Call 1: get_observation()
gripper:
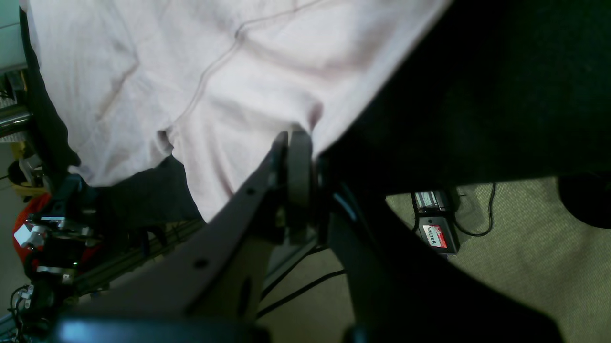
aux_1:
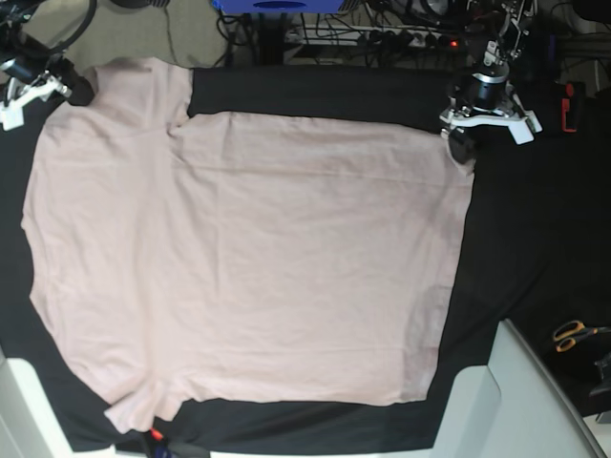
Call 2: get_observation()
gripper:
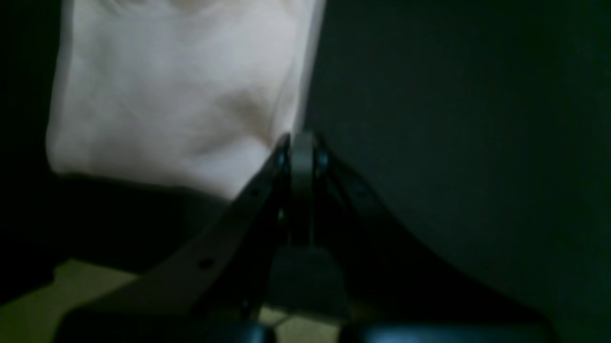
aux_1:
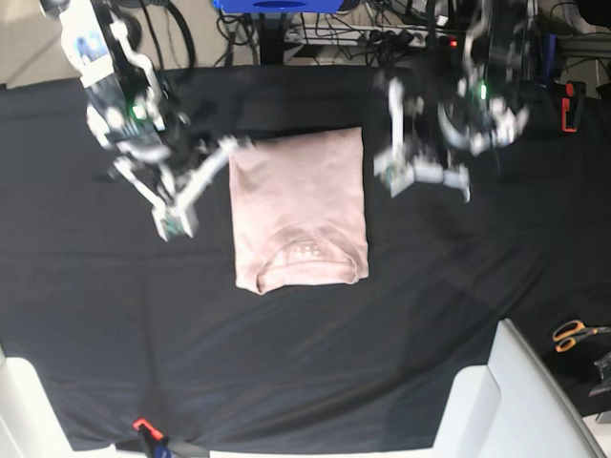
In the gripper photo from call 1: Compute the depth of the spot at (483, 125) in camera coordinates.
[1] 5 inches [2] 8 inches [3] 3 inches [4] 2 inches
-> [3]
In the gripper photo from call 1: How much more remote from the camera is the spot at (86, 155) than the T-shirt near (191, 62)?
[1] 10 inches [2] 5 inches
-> [1]
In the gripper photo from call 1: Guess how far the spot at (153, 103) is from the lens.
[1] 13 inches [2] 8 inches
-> [2]
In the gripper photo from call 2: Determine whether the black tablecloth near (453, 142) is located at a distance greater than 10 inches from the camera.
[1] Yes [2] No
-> [2]
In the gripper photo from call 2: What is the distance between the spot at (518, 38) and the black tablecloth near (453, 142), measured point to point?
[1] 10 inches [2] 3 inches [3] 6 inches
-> [2]
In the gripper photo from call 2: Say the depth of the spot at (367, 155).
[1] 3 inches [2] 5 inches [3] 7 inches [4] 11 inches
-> [3]
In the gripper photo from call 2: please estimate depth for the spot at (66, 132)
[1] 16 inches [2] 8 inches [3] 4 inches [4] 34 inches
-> [2]
